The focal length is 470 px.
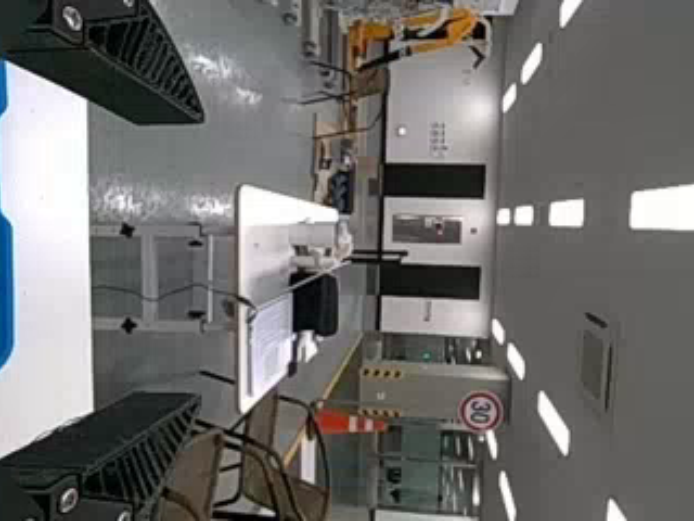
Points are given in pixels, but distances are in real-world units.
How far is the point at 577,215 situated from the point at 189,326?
433.9cm

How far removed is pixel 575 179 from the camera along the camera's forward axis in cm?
469.2

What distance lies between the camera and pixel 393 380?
24.676 ft

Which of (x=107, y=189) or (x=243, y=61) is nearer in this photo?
(x=107, y=189)

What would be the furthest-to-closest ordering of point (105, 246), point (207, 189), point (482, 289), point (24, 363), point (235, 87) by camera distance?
1. point (482, 289)
2. point (235, 87)
3. point (207, 189)
4. point (105, 246)
5. point (24, 363)

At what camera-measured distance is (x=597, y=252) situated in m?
4.067

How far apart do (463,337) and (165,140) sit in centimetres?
731.3

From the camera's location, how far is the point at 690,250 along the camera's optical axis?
2.632 m

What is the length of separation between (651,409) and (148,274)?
3265 mm

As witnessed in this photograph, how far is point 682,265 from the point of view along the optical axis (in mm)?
2713

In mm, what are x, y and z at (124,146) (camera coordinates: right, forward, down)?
(-892, 1940, -460)

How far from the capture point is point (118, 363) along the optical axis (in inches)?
73.73

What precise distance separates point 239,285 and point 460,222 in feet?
24.894

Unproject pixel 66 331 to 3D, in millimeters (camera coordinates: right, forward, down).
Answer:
(-323, 560, 81)

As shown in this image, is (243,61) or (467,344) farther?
(467,344)

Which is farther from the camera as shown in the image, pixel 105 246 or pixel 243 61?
pixel 243 61

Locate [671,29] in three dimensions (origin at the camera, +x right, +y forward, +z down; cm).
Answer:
(214.8, 294.5, -153.5)

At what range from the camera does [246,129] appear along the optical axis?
3.078m

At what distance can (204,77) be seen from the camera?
2550 millimetres

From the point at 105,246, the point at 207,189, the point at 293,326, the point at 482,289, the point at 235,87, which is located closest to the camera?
the point at 293,326

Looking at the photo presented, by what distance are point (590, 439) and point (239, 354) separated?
4032mm

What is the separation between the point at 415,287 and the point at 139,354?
22.730ft

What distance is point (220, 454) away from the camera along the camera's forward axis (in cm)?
176.5
